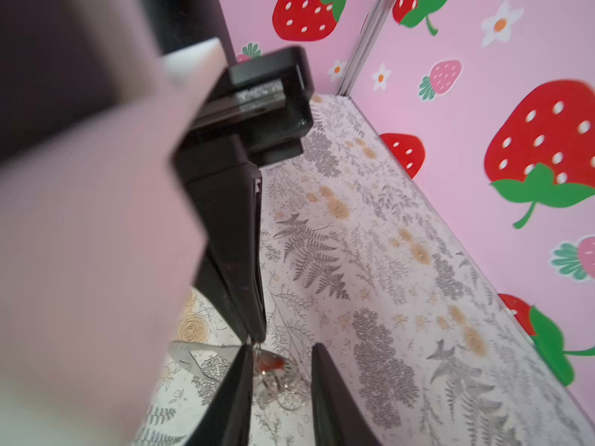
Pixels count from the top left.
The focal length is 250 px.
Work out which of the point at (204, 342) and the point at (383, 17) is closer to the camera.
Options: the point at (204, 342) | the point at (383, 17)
the point at (204, 342)
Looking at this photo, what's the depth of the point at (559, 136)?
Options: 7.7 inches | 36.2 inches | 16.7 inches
16.7 inches
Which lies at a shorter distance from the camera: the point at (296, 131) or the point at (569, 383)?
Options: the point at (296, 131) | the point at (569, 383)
the point at (296, 131)
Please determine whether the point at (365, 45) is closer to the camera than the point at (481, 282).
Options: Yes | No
No
